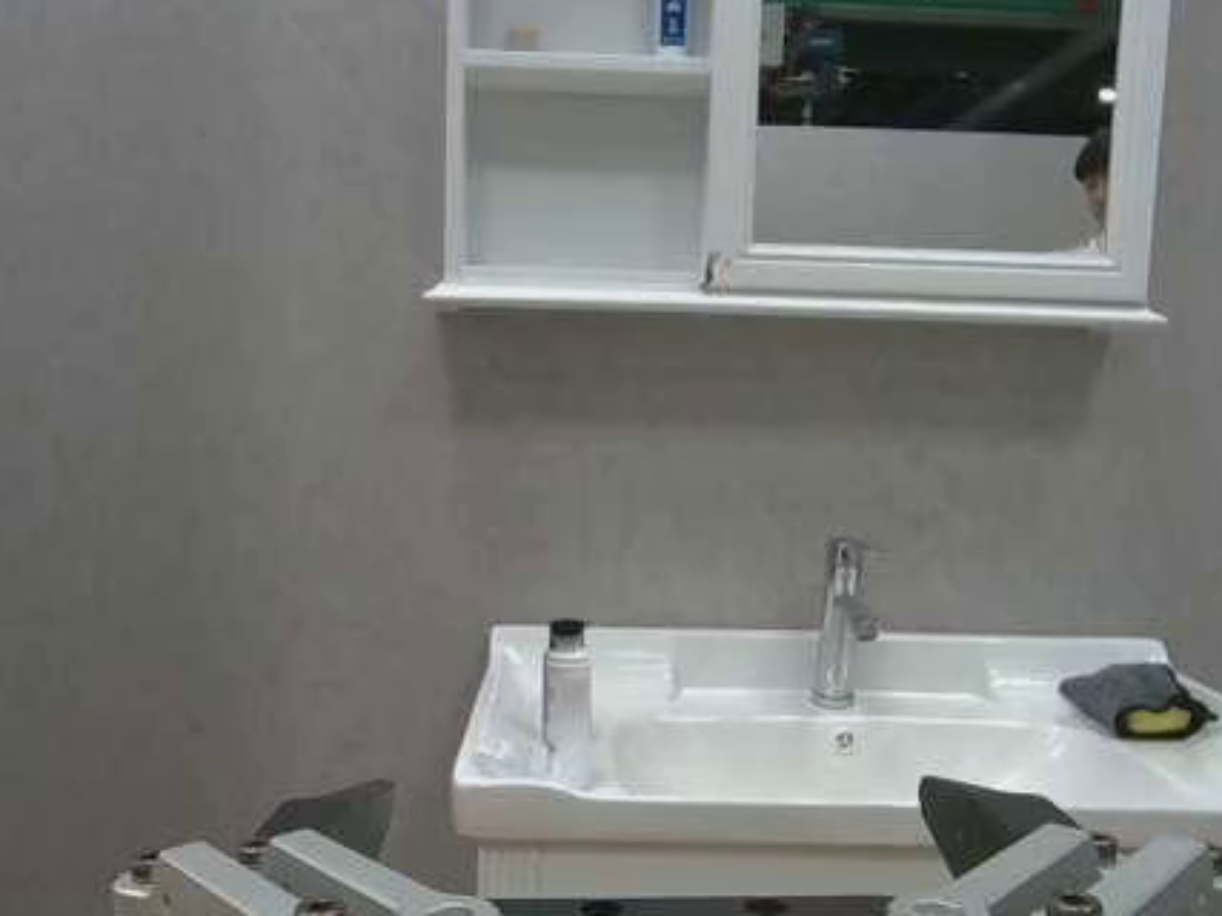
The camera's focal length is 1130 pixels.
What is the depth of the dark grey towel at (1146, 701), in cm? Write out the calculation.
Physical size ≈ 13.3 cm
Edges: (1068, 701), (1197, 701)
Apparent size = 1197 − 1068 = 129 px
Depth = focal length × physical size / apparent size = 1130 × 13.3 / 129 = 116.5 cm
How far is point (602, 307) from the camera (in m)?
1.162
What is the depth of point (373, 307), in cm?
128.0
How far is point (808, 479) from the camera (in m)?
1.316
